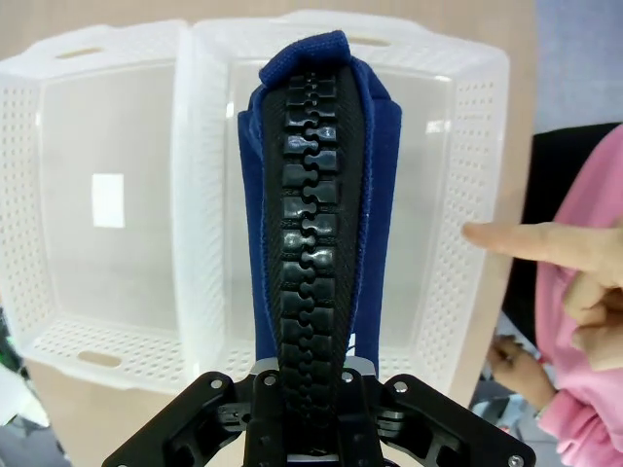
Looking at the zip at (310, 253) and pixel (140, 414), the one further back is pixel (140, 414).
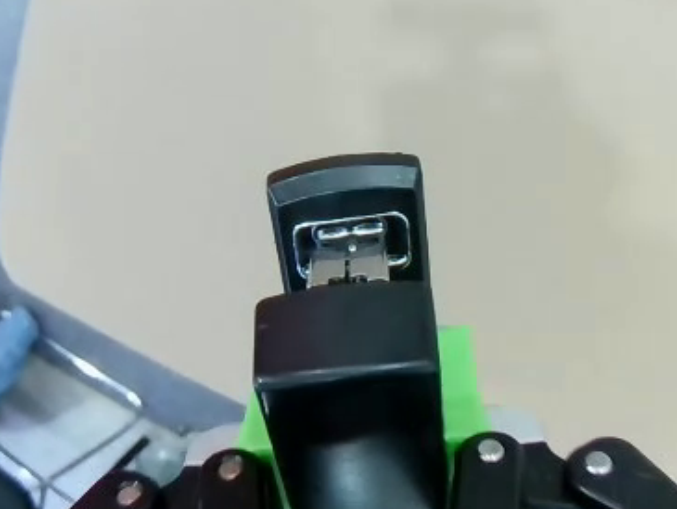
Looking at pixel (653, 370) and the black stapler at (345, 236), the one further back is pixel (653, 370).
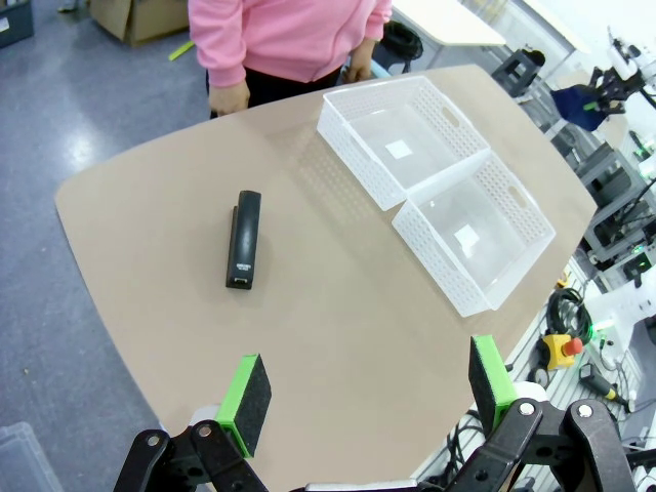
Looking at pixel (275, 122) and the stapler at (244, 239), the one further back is pixel (275, 122).
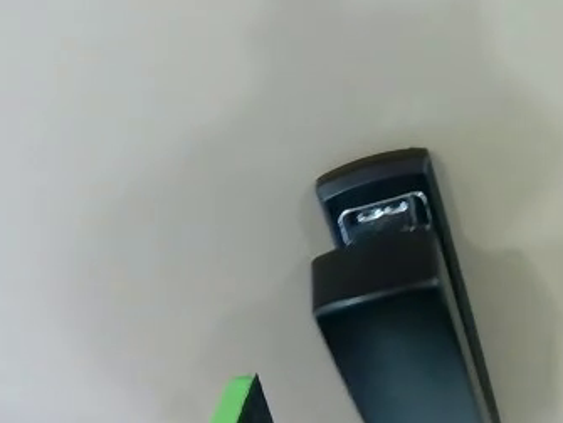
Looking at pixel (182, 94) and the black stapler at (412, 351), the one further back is pixel (182, 94).
